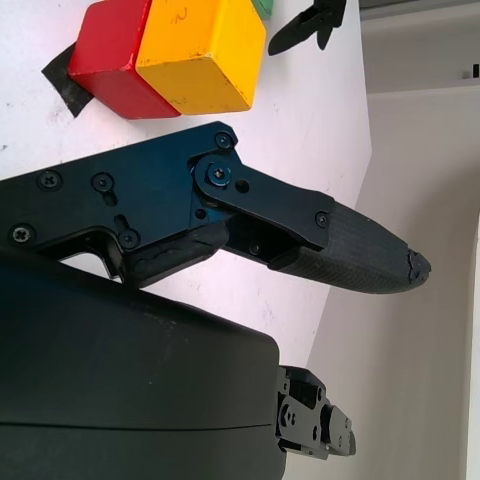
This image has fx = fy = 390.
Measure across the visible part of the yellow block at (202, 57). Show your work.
Physical span ~ 6.7 cm
Endpoints: (138, 57), (262, 57)
Span in the image = 262 - 138 = 124 px
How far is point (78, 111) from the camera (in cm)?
22.8
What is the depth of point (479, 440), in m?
0.565
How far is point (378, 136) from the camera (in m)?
1.279
